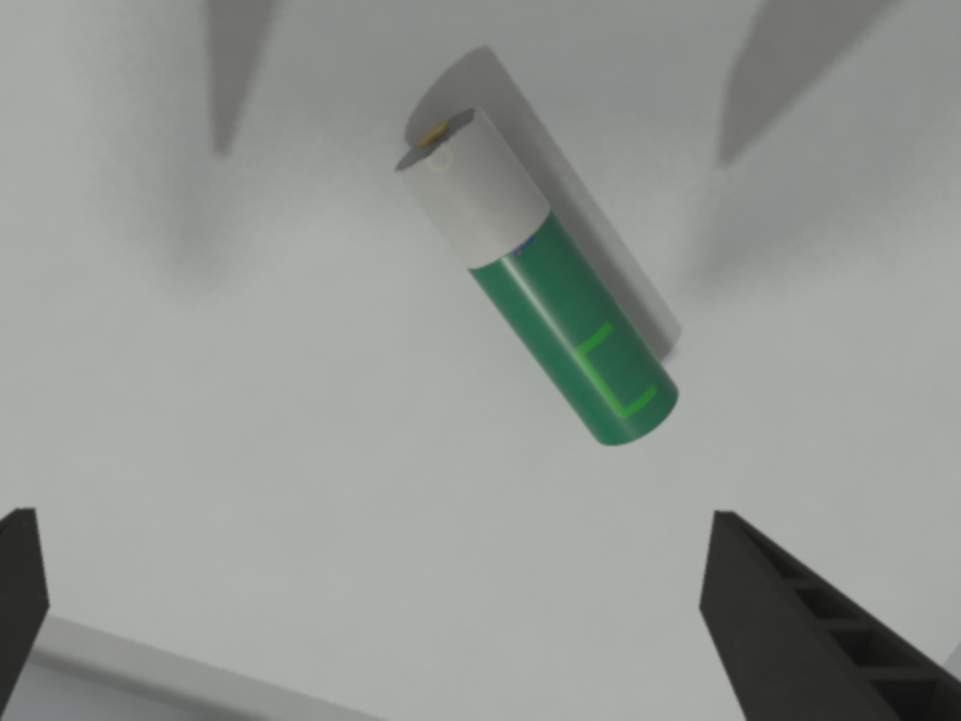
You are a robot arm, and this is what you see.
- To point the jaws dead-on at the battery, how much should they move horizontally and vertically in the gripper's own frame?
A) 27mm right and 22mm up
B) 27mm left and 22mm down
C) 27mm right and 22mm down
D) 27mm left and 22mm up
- A
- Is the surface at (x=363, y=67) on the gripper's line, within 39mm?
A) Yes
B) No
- B
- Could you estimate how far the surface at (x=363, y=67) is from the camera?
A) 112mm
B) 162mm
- B
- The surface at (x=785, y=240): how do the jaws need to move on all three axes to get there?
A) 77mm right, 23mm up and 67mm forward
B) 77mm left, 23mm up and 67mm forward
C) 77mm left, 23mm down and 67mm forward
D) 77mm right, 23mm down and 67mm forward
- A
